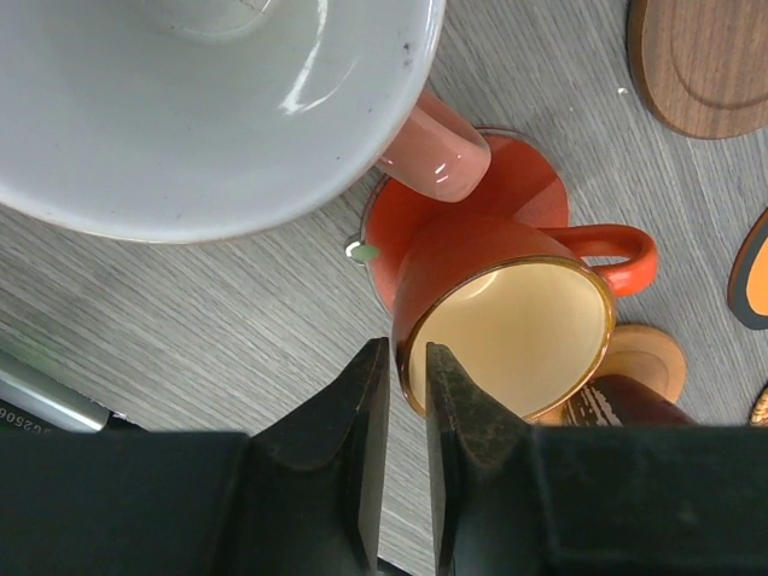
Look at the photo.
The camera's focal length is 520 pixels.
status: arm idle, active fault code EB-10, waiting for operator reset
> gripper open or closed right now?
Nearly closed, small gap
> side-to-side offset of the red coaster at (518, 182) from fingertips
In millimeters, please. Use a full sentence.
I need to move sideways to line up with the red coaster at (518, 182), and the move is 39 mm to the right.
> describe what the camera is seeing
A dark two-fingered gripper is at an orange-red cup with a cream interior, with a large white-lined vessel and several coaster-like discs around it on a grey wood-grain surface.
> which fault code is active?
EB-10
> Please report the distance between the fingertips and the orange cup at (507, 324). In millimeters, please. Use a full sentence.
Distance from the claw tips to the orange cup at (507, 324) is estimated at 33 mm.
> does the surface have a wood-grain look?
Yes, it has a grey wood-grain look.
